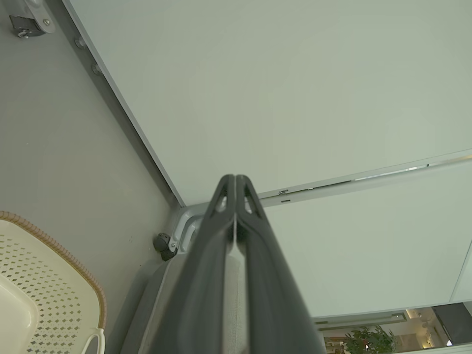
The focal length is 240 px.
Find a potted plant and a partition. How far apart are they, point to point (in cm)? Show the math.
Potted plant: pixel (368, 339), depth ≈ 409.9 cm
Partition: pixel (306, 98), depth ≈ 71.3 cm
Difference in the image plane ≈ 389.0 cm
Depth difference = 409.9 − 71.3 = 338.6 cm
Total distance = √(difference in the image plane² + depth difference²) = √(389.0² + 338.6²) = 515.7 cm
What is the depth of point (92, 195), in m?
0.661
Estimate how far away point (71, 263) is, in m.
0.403
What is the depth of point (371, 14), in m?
0.574
